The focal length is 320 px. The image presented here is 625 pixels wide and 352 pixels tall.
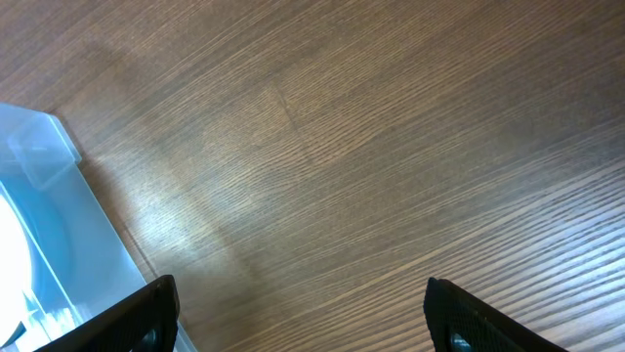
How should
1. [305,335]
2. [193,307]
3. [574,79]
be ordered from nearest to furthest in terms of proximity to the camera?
[574,79], [305,335], [193,307]

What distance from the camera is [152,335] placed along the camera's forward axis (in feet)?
0.26

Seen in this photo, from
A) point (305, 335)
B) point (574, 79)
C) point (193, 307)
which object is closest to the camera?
point (574, 79)

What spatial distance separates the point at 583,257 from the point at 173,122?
0.41m

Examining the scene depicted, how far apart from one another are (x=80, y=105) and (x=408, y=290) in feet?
1.34

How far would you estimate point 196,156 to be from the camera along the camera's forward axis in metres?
0.34

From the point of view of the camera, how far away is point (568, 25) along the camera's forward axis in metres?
0.27

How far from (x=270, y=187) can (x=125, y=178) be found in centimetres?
16.9

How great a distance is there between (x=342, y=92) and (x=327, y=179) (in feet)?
0.28

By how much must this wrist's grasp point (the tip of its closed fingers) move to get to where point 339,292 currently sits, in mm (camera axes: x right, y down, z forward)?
(30, 82, 219)

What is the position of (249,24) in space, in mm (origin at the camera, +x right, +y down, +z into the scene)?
(-61, -151, 318)

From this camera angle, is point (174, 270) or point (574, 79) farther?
point (174, 270)

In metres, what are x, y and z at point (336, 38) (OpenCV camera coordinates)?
(0.026, -0.131, 0.303)

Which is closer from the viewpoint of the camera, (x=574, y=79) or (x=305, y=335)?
(x=574, y=79)

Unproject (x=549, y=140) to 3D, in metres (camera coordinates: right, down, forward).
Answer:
(0.209, -0.030, 0.273)

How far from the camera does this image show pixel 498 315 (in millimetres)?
69

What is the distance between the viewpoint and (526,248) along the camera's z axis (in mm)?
281

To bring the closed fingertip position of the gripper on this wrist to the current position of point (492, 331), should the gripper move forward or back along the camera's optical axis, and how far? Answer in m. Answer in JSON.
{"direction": "back", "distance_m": 0.032}

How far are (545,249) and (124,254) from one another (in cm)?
41.8

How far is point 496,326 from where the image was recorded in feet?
0.21

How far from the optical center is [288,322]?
1.069 ft

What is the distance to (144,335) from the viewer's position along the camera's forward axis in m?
0.08

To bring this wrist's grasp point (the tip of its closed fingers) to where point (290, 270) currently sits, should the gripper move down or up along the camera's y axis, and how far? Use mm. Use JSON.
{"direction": "down", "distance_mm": 62}

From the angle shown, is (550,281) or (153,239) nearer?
(550,281)

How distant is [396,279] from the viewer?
0.30 meters

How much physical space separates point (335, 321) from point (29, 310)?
25.3 centimetres

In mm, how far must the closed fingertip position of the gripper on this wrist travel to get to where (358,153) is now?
222
